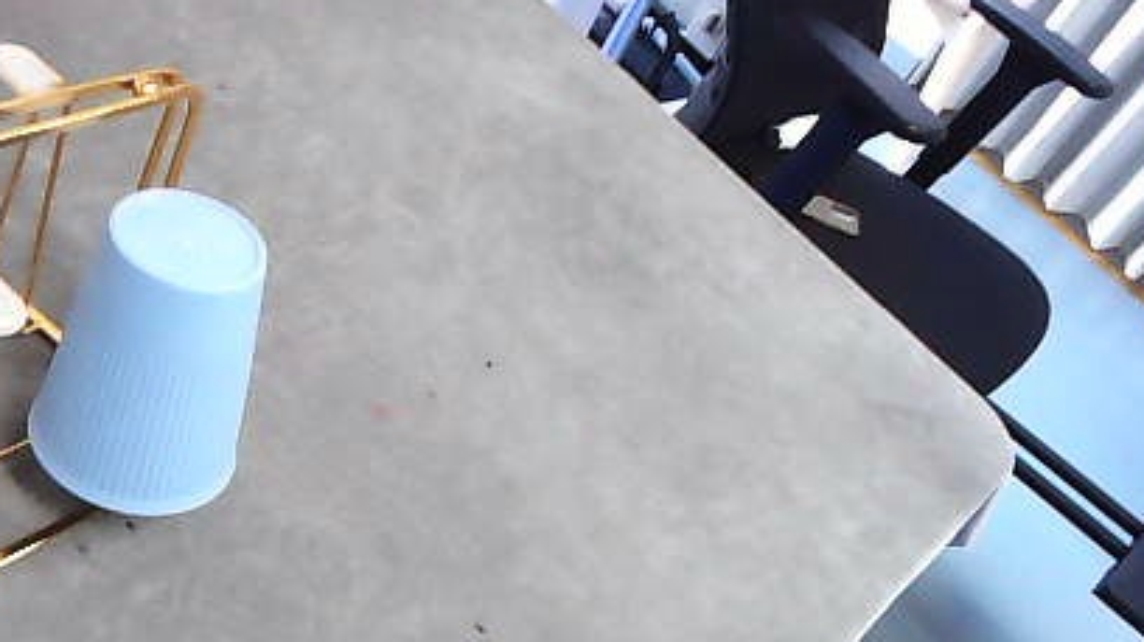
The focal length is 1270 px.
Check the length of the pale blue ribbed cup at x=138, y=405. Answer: 12.8 cm.
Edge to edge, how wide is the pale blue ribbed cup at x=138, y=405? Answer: 7.4 cm.
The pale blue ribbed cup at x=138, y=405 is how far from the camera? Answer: 48.5 cm.
